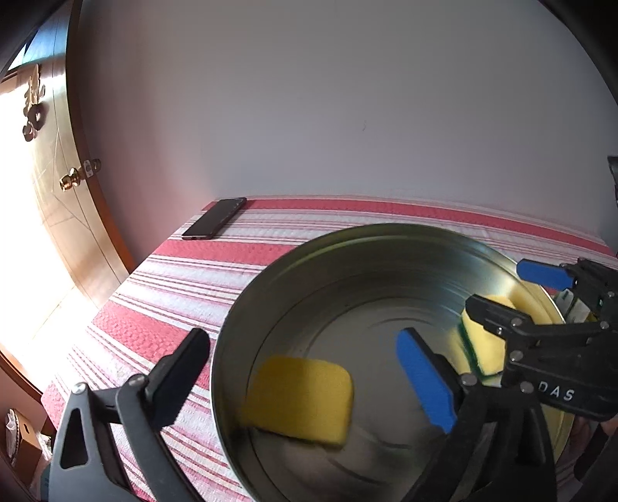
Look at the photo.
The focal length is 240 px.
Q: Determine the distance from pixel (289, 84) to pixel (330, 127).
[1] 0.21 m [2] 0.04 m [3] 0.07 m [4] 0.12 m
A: [4]
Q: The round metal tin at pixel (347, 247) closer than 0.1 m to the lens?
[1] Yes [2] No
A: [2]
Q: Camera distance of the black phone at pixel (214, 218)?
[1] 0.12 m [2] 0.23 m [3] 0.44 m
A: [3]
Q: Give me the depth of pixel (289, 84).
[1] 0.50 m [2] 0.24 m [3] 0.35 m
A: [3]
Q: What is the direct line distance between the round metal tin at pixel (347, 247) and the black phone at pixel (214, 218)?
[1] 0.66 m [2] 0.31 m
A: [2]
